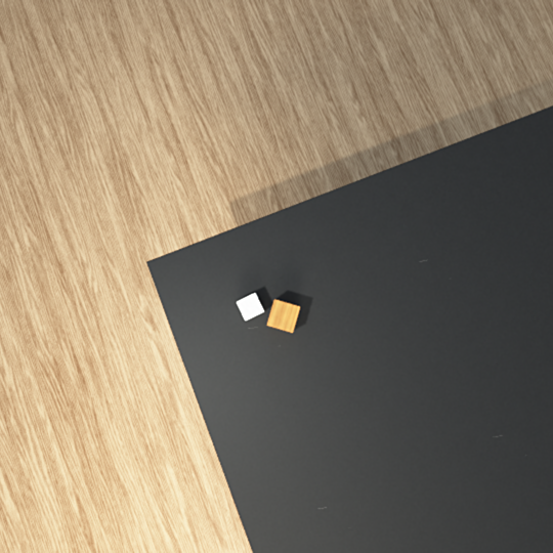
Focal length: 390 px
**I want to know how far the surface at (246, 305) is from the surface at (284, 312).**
roughly 73 millimetres

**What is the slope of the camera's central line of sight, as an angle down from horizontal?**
roughly 85°

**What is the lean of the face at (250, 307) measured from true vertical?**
roughly 90°

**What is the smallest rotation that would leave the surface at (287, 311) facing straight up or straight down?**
roughly 0°

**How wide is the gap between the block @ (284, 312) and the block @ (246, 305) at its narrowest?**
roughly 12 millimetres

